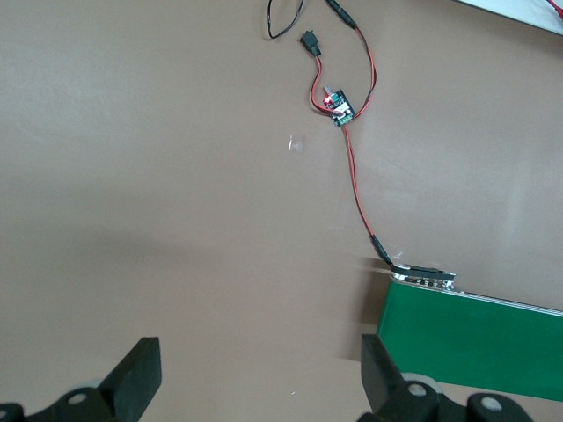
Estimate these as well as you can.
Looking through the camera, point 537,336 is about 558 mm away.
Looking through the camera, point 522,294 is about 624 mm away.
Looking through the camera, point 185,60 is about 520 mm away.
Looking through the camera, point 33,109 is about 508 mm away.
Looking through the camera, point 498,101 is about 574 mm away.
